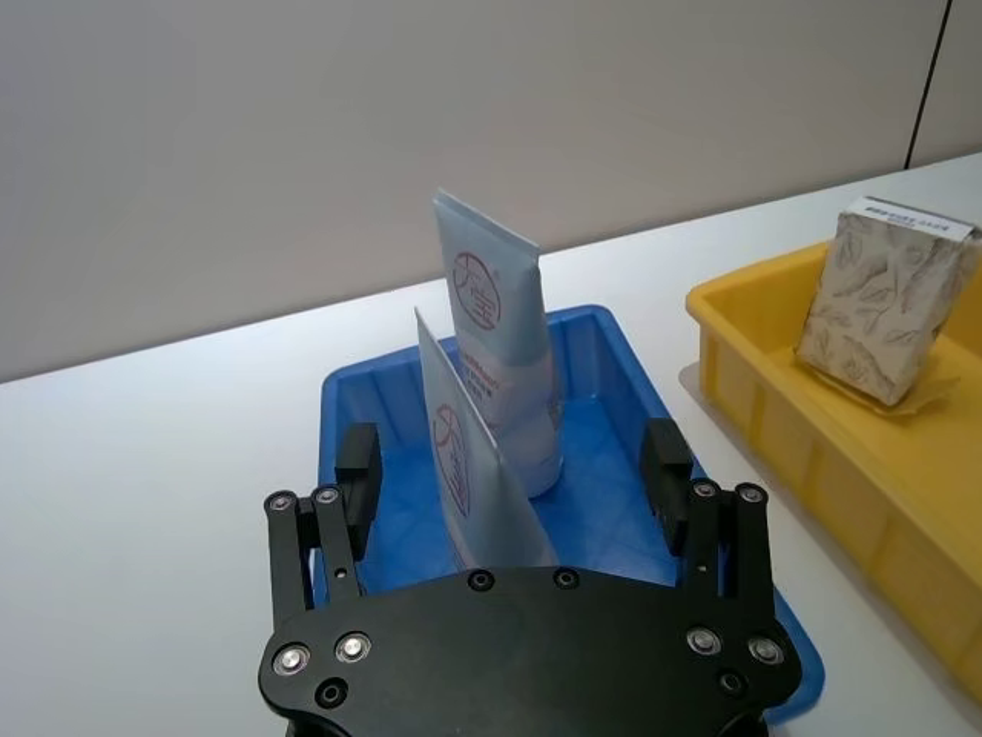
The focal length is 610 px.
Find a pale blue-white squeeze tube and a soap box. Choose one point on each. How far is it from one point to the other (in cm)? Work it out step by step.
Pale blue-white squeeze tube: at (488, 261), depth ≈ 26.6 cm
Soap box: at (901, 261), depth ≈ 31.7 cm
Offset in the image plane ≈ 21.9 cm
Depth offset = 31.7 − 26.6 = 5.1 cm
Total distance = √(offset in the image plane² + depth offset²) = √(21.9² + 5.1²) = 22.5 cm
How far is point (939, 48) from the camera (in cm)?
52.3
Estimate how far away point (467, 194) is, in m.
0.50
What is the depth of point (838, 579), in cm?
30.0
